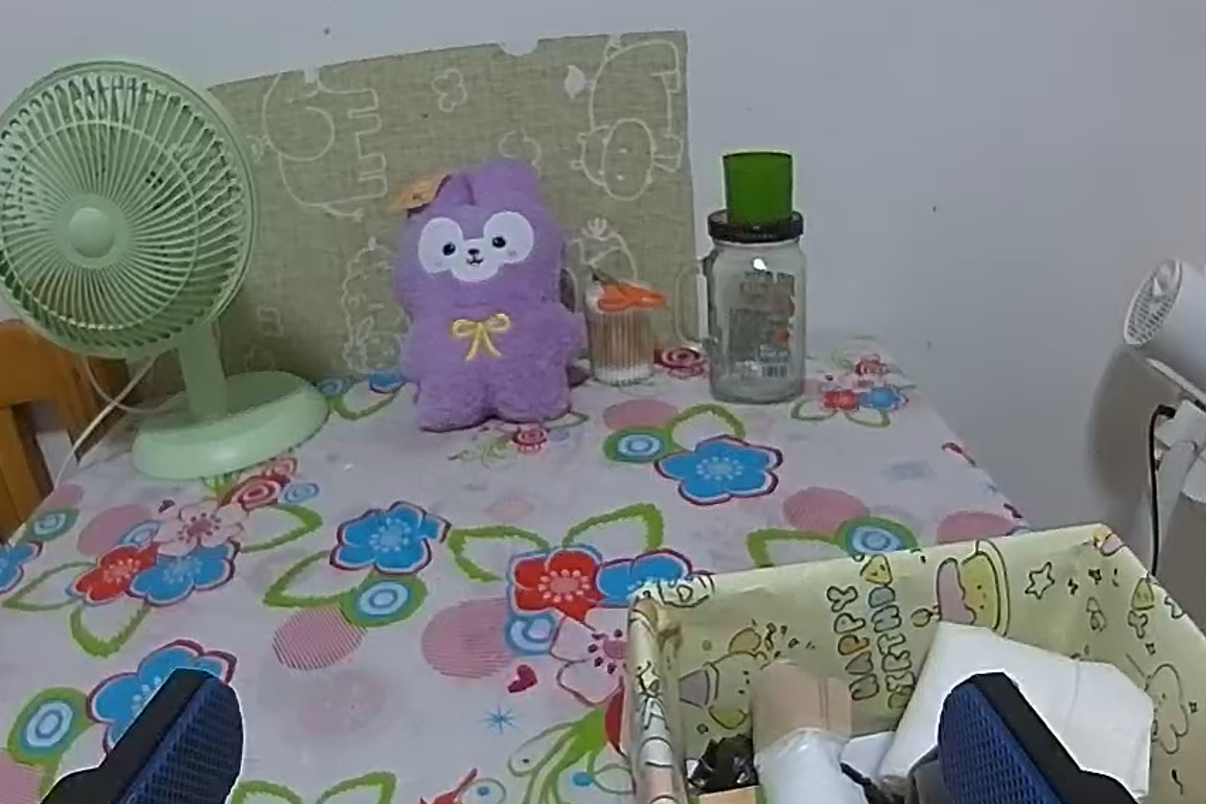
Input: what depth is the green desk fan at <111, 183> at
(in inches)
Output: 19.3 in
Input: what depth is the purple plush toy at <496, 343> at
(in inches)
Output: 25.4 in
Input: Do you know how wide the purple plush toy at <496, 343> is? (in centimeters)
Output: 12.6 cm
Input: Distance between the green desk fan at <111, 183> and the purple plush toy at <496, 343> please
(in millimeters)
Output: 302 mm
